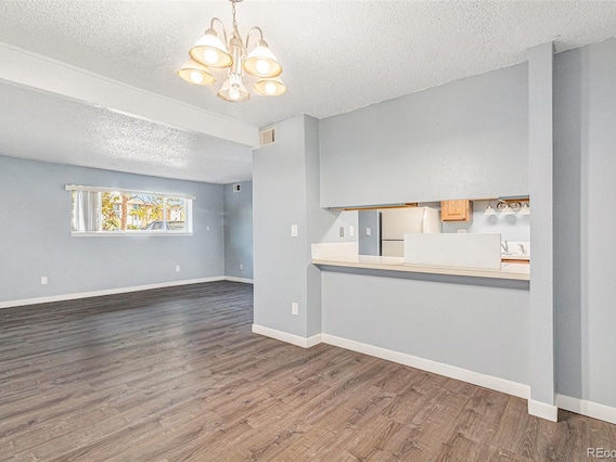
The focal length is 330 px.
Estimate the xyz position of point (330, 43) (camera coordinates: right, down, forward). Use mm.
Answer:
(145, -1218, 2130)

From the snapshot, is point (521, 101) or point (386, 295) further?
point (386, 295)

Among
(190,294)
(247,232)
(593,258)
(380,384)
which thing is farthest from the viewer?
(247,232)

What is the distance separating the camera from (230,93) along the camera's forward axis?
1933 millimetres

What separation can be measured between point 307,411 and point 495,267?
1.77m

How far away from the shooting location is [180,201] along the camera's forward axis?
303 inches

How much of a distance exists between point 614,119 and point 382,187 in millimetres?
1638

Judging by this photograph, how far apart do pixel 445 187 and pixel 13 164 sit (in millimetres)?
6487

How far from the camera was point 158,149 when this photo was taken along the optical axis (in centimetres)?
478

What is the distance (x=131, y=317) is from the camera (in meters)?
4.71

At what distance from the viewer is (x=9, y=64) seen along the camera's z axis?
7.15 ft

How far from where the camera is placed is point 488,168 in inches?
98.0

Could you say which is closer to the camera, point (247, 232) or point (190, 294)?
point (190, 294)

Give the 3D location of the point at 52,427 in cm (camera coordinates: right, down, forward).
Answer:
(-159, 122, 204)

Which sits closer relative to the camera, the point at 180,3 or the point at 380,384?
the point at 180,3

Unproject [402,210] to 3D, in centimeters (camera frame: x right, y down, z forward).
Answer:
(142, -30, 488)

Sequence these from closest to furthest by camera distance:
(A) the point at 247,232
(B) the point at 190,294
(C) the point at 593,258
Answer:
1. (C) the point at 593,258
2. (B) the point at 190,294
3. (A) the point at 247,232

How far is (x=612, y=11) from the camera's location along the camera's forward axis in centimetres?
179

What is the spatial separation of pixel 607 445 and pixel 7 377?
170 inches

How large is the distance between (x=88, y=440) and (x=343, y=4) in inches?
112

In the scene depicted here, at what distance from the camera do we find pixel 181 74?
1781mm

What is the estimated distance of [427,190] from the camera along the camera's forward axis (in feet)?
9.22

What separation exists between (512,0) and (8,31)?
9.58 feet
